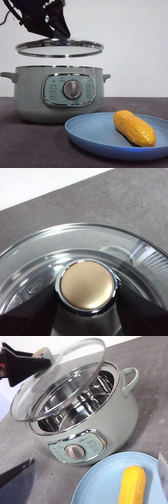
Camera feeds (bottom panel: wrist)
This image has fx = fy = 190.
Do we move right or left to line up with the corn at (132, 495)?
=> Right.
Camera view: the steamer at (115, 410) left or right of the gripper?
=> Right.
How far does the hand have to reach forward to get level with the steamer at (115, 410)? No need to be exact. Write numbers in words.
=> Twenty-four centimetres.
